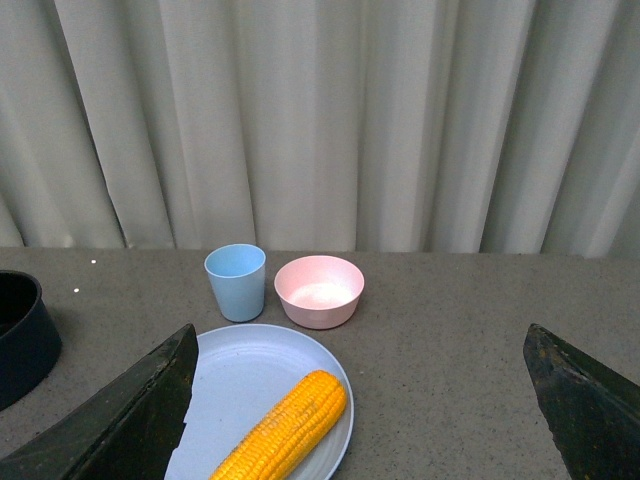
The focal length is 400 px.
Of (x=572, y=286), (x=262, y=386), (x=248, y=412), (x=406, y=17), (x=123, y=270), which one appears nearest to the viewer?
(x=248, y=412)

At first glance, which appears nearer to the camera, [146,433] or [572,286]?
[146,433]

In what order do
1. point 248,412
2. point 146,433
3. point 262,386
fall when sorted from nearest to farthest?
point 146,433, point 248,412, point 262,386

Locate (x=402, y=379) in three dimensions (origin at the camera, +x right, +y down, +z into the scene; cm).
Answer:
(9.2, 15.1, 44.4)

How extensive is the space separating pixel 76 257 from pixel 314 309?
44.6 cm

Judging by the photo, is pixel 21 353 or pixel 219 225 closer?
pixel 21 353

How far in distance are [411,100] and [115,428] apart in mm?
565

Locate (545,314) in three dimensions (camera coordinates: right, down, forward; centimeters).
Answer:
(30.6, 9.5, 53.9)

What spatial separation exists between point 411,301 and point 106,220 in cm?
51.3

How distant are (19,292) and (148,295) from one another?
0.153 meters

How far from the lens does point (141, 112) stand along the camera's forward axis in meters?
0.572

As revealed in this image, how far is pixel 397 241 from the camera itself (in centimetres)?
67.9

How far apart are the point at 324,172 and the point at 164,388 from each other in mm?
540

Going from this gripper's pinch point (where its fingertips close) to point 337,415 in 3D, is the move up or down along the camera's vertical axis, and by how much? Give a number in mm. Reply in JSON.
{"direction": "down", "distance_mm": 137}

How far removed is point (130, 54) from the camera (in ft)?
1.751

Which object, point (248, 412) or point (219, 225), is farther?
point (219, 225)

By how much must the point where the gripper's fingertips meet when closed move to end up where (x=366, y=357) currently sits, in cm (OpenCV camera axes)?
(4.7, 11.2, 37.4)

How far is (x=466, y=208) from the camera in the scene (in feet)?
2.116

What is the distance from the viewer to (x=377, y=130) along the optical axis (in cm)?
59.5

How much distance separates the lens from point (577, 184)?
633 mm

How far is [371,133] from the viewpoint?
0.602 metres

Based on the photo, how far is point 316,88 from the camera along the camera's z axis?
21.19 inches

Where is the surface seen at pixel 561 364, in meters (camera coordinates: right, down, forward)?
(0.052, 0.026, 0.085)

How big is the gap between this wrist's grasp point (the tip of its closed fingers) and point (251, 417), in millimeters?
345

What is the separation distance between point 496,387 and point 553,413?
392mm

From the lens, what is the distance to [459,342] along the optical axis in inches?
19.37

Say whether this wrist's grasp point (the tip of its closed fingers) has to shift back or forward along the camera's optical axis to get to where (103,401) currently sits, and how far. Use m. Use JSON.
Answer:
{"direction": "back", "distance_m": 0.029}
